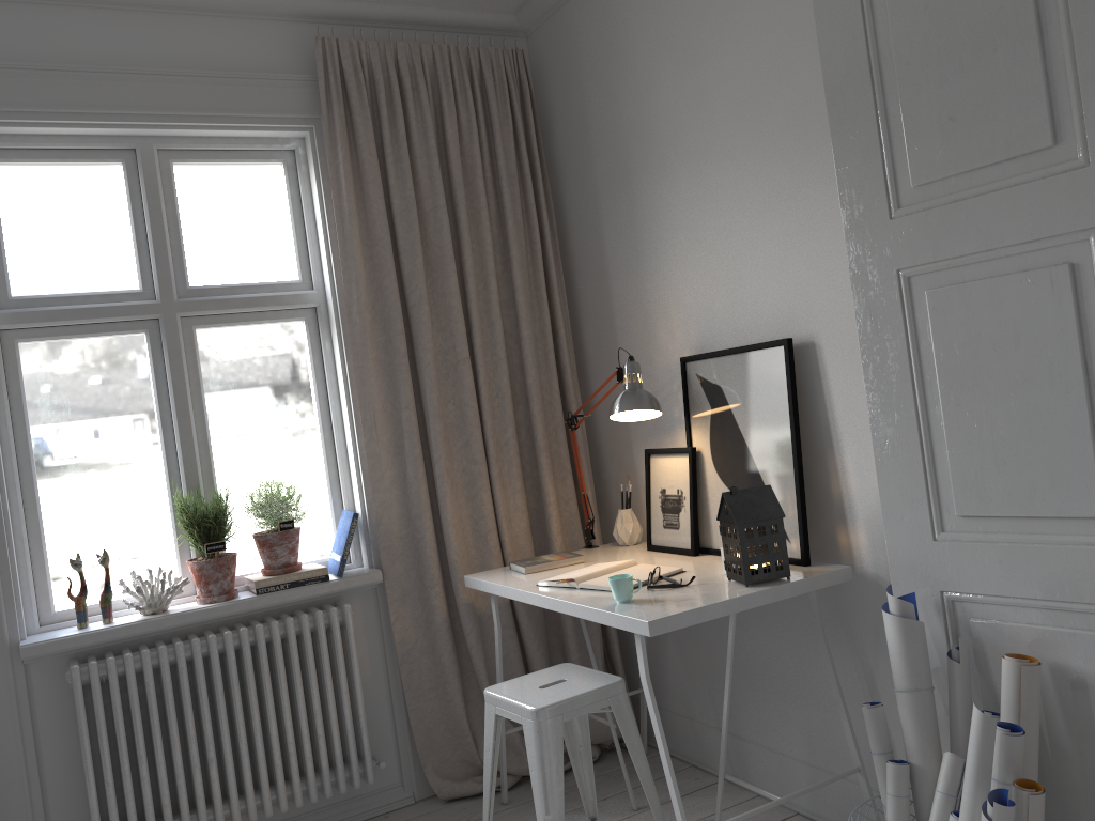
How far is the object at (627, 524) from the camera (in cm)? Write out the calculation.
Opposite edges: (628, 508), (628, 545)
Actual size ≈ 13.0 cm
Size in the image = 545 - 508 = 37 px
Focal length ≈ 950 px
Depth = focal length · actual size / size in the image = 950 · 13.0 / 37 = 333.8 cm
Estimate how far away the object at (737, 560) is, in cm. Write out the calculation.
Opposite edges: (722, 556), (756, 556)
Actual size ≈ 9.2 cm
Size in the image = 756 - 722 = 34 px
Depth = focal length · actual size / size in the image = 950 · 9.2 / 34 = 257.1 cm
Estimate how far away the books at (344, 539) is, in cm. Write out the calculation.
Opposite edges: (351, 510), (334, 576)
Actual size ≈ 23.2 cm
Size in the image = √((351 - 334)² + (576 - 510)²) = 68 px
Depth = focal length · actual size / size in the image = 950 · 23.2 / 68 = 324.1 cm
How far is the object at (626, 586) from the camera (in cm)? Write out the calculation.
Opposite edges: (608, 583), (640, 583)
Actual size ≈ 8.0 cm
Size in the image = 640 - 608 = 32 px
Depth = focal length · actual size / size in the image = 950 · 8.0 / 32 = 237.5 cm
